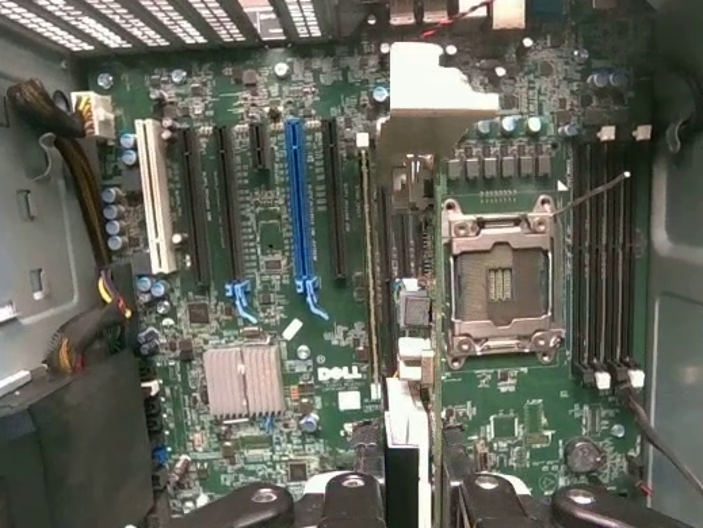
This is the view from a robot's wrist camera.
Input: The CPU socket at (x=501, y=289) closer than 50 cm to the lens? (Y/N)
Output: Y
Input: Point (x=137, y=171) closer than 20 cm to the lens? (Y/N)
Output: N
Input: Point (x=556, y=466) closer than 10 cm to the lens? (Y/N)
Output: N
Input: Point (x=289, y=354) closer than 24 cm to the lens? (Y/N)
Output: N
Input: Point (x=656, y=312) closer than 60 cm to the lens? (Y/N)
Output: Y
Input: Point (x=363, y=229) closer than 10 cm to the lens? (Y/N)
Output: N
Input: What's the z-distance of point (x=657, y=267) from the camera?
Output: ~30.7 cm
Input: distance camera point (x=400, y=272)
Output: ~31.6 cm
